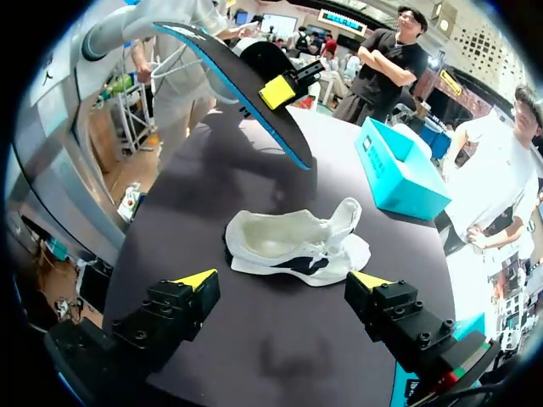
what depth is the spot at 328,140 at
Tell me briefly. Close to 26 inches.
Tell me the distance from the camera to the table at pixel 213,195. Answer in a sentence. It's roughly 16 inches from the lens.
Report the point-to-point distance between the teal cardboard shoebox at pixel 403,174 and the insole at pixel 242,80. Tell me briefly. roughly 18 inches
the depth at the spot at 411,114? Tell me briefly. Close to 101 inches.
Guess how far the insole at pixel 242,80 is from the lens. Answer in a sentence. I'd estimate 5 inches.
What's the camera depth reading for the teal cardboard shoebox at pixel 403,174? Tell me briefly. Somewhere near 16 inches.
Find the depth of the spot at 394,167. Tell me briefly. About 17 inches from the camera.
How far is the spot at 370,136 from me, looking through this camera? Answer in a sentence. The spot at 370,136 sits about 22 inches away.
